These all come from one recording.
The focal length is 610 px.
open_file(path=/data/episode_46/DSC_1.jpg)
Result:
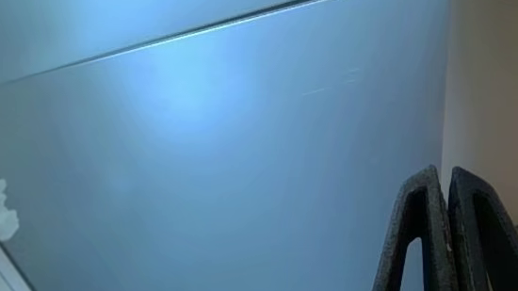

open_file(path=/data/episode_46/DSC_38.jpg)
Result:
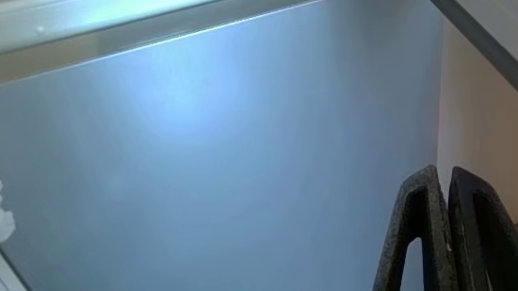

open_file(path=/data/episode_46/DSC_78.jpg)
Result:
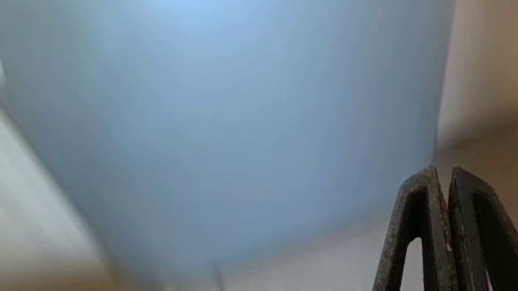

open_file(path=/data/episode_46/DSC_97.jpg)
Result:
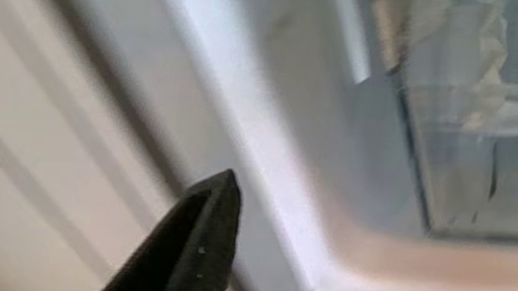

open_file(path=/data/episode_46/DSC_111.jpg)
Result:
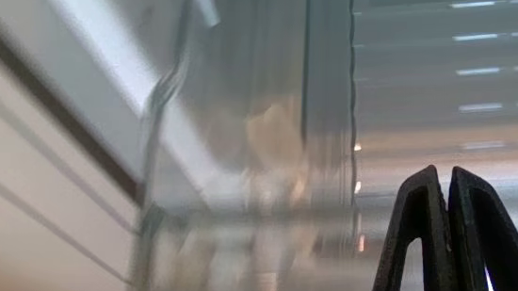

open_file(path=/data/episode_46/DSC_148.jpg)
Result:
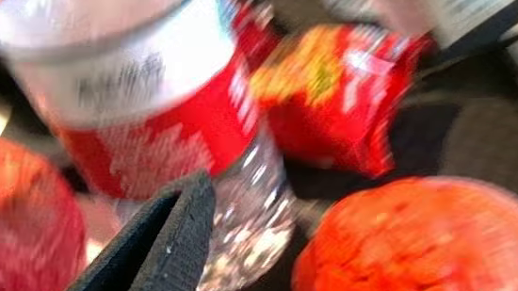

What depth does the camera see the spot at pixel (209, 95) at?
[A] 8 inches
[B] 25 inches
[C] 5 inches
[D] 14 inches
A
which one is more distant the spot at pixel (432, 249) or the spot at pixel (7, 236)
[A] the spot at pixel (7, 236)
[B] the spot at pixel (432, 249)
A
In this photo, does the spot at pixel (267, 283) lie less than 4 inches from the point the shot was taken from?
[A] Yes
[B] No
B
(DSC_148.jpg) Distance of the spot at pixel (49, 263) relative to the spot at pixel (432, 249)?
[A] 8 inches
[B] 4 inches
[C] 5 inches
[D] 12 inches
C
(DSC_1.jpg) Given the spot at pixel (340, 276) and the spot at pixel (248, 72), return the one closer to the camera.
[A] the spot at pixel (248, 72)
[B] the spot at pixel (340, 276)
A
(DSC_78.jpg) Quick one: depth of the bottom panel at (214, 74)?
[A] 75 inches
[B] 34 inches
B
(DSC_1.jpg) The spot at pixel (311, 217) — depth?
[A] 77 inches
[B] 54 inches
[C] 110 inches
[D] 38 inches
D
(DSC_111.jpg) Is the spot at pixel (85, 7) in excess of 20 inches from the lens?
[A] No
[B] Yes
A
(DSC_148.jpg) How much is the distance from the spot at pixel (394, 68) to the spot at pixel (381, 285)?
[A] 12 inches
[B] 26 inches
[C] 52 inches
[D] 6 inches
D
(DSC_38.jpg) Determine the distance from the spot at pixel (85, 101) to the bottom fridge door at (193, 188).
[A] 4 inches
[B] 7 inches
B
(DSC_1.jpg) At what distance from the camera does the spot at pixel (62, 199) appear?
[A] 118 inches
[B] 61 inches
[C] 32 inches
C
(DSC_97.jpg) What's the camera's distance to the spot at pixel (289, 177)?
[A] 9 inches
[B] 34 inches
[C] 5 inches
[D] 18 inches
A
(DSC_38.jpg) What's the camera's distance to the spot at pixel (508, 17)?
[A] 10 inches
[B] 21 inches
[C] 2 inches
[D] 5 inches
B
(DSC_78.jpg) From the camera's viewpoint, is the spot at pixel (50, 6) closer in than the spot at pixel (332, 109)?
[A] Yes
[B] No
A
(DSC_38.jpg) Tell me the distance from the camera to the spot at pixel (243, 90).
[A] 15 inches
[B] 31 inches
B
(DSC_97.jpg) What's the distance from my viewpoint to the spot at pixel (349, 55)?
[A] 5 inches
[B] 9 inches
B
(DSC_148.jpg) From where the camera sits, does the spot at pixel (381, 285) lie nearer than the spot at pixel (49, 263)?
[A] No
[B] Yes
B
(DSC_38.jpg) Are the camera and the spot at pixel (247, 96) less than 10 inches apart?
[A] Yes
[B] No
B
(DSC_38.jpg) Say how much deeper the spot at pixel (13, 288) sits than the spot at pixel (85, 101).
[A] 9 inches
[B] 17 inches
A
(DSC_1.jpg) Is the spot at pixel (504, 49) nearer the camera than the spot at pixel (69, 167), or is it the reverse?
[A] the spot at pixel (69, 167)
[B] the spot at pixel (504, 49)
A
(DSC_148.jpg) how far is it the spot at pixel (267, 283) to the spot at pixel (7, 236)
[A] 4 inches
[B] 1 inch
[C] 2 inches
A
